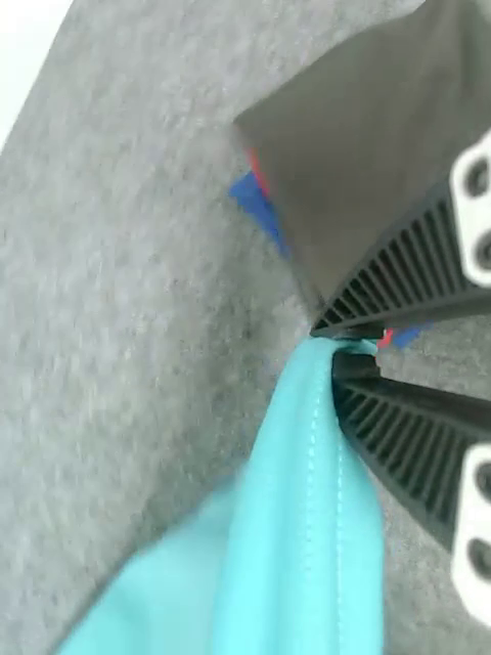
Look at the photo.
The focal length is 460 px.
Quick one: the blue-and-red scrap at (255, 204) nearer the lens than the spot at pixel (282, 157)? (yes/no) no
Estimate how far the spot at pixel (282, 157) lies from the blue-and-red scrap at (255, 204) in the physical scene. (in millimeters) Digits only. 51
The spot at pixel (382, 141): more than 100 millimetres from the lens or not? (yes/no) yes
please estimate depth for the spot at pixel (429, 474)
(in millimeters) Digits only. 85
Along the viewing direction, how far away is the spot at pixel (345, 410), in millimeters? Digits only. 116
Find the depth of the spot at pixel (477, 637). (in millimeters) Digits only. 275
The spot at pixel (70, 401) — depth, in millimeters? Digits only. 346
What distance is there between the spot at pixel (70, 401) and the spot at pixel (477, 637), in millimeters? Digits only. 306
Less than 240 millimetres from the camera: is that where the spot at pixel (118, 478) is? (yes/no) no
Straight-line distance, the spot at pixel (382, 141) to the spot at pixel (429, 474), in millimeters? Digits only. 239
